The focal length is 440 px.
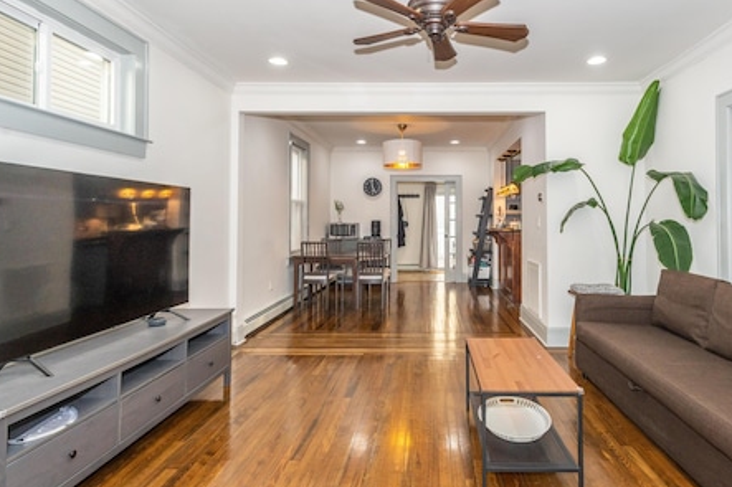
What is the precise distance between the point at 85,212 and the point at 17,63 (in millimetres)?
889

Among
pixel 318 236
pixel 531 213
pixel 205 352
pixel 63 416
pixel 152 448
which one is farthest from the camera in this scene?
pixel 318 236

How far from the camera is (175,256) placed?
3221 millimetres

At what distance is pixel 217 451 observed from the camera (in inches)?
100

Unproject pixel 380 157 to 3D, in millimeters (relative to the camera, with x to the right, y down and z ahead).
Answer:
(361, -1722, 8968)

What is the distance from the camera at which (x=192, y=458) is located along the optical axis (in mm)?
2499

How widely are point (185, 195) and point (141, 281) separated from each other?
2.39 ft

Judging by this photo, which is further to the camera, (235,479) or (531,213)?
(531,213)

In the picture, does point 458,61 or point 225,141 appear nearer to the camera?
point 458,61

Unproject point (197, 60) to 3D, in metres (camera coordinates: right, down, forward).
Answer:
(-1.36, -1.52, 3.94)

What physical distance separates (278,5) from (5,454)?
2.67 m

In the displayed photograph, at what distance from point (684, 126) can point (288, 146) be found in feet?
15.7

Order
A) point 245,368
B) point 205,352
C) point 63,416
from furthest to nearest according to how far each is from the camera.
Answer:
point 245,368 > point 205,352 > point 63,416

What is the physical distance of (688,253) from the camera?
122 inches

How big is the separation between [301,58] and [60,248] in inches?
94.0

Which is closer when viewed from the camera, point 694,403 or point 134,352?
point 694,403

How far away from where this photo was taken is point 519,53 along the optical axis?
349cm

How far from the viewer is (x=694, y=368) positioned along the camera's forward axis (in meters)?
2.11

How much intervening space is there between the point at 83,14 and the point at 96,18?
102 millimetres

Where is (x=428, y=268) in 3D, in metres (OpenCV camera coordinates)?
(1.60, 0.61, 10.75)

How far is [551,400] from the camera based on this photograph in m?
2.93

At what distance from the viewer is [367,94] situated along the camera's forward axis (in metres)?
4.40

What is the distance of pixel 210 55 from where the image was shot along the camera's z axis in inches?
155
